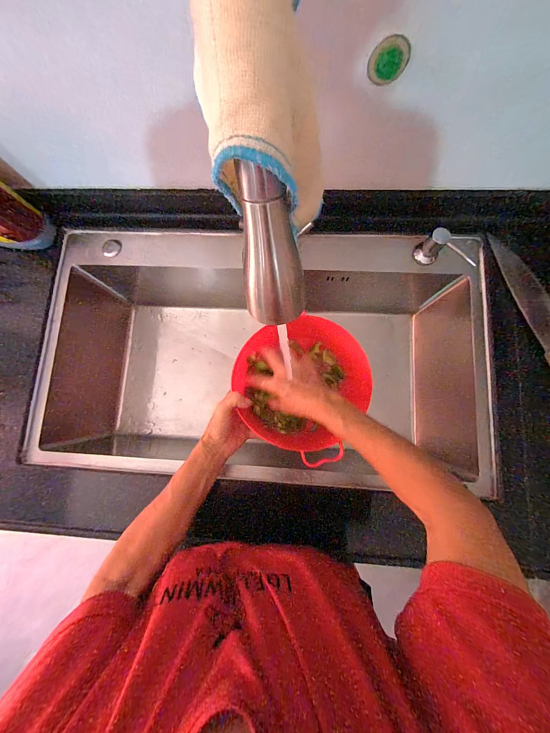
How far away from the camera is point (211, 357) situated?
0.67 meters

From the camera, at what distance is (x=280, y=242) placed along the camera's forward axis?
6.97 inches

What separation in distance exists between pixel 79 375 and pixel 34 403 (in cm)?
9.7

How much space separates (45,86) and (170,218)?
23.9 cm

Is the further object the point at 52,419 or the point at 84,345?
the point at 84,345

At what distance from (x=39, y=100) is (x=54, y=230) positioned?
0.20 metres

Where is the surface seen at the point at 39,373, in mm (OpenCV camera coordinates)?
(-439, 13, 484)

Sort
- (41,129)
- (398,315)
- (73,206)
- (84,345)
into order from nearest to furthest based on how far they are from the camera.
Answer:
1. (41,129)
2. (73,206)
3. (84,345)
4. (398,315)

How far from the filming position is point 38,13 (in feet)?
1.05

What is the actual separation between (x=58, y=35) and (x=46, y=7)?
0.076 feet

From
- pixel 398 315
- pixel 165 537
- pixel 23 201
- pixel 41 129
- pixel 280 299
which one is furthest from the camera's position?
pixel 398 315

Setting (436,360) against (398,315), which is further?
(398,315)

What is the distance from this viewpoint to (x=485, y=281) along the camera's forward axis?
45.8 cm

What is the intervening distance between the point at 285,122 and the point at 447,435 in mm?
547

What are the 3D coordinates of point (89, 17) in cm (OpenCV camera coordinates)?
(-24.5, -46.2, 34.3)

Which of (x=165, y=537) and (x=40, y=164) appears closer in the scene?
(x=165, y=537)

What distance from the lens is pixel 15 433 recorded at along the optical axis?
462mm

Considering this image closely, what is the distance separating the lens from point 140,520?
1.062ft

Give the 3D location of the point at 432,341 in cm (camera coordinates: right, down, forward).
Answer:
(33.9, -5.4, 56.0)

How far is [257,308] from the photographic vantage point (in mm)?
218

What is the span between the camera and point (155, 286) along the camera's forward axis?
0.71 metres

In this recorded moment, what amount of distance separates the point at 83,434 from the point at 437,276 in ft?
2.78

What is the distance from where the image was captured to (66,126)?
41.4cm
